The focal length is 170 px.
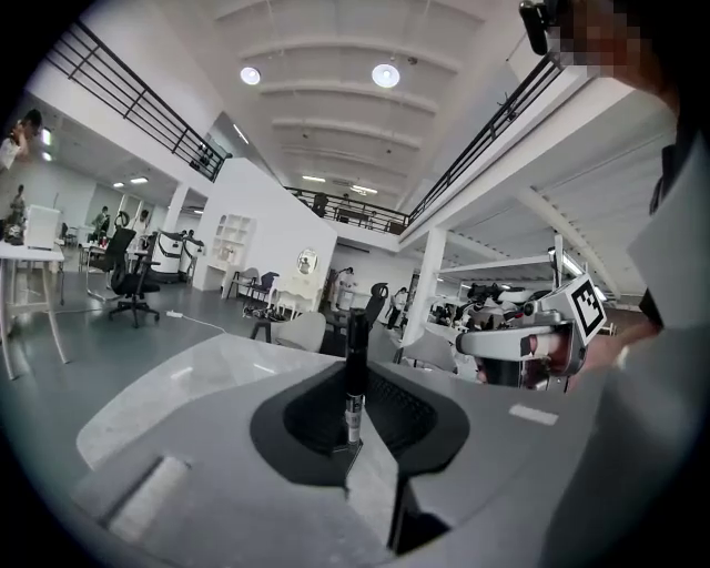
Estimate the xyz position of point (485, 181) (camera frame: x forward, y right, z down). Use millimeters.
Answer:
(1460, 1491, -1140)

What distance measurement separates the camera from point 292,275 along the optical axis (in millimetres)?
3585

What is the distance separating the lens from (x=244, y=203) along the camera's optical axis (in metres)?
3.656

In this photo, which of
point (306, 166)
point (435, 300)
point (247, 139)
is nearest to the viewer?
point (435, 300)

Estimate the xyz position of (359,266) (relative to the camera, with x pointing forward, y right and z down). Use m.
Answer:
(5.804, 0.180, -0.491)

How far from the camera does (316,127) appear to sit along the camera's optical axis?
4.777 meters

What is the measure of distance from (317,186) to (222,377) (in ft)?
30.730

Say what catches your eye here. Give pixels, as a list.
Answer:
- black marker [355, 361]

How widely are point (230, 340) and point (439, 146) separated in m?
5.524

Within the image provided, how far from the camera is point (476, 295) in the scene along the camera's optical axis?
1480mm

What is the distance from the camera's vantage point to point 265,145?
5145 mm

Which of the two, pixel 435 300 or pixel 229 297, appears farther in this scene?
pixel 229 297

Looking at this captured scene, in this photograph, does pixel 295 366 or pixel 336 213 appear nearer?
pixel 295 366

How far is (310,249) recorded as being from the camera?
12.374 feet

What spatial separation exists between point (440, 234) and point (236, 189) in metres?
5.101

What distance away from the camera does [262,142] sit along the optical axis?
4898 millimetres

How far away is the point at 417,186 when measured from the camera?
18.347 feet

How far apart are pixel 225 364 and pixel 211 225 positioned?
5001mm
